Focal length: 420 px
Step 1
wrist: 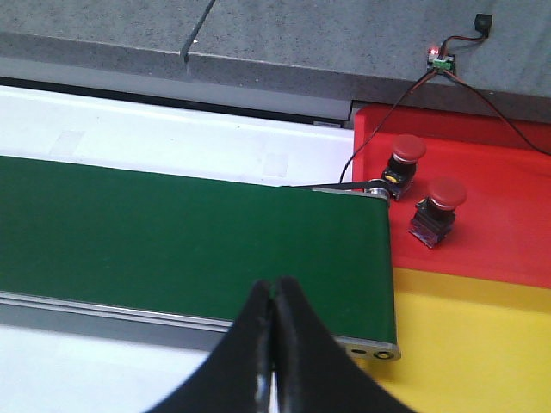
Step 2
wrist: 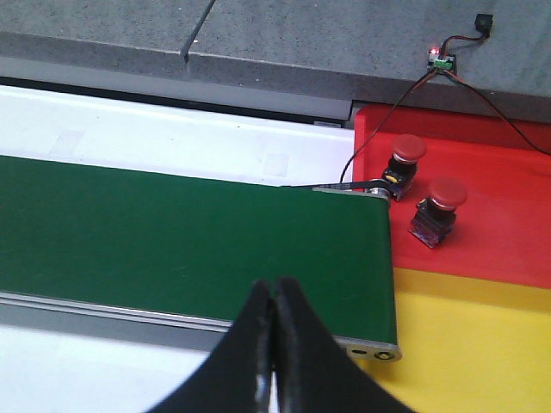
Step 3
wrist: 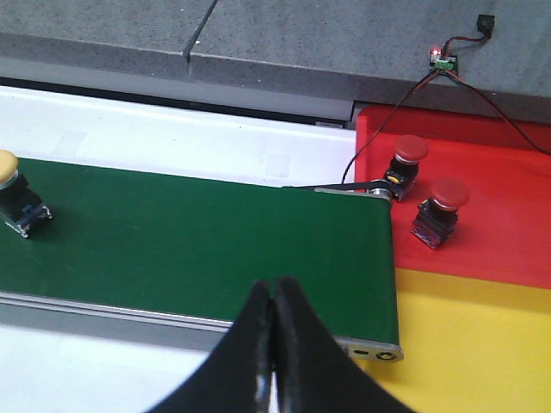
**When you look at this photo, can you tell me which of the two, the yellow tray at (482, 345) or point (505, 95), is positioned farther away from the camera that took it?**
Point (505, 95).

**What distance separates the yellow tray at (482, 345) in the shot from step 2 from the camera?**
Approximately 40 cm.

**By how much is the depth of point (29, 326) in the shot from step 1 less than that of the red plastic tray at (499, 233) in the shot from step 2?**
8 cm.

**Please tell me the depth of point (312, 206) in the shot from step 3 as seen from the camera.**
Approximately 42 cm.

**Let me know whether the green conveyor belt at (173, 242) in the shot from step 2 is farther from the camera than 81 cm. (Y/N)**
N.

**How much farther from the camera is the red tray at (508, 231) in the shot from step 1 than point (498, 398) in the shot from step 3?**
12 cm.

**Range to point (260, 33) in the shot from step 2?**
Approximately 57 cm.

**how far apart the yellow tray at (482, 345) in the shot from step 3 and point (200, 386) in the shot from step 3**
Approximately 41 cm.

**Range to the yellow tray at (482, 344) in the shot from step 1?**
Approximately 40 cm.

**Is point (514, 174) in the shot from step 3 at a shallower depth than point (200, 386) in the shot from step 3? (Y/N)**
N.

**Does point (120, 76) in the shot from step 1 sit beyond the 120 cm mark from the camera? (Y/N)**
N.

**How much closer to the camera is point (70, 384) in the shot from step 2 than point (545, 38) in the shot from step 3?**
22 cm.

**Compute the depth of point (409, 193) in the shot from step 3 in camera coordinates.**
Approximately 52 cm.

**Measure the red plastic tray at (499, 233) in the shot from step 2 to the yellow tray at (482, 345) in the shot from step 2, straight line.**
Approximately 14 cm.

